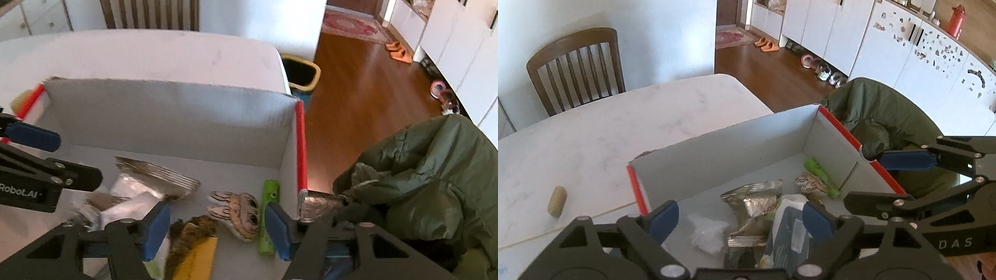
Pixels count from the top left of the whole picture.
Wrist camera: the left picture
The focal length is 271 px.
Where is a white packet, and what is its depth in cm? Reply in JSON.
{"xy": [126, 207], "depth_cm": 20.0}
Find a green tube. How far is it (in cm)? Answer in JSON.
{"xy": [270, 190], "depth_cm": 27.5}
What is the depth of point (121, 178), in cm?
25.0
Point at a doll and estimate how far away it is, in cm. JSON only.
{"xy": [239, 211], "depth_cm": 24.7}
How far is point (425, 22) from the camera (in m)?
1.62
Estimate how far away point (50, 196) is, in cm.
12.7
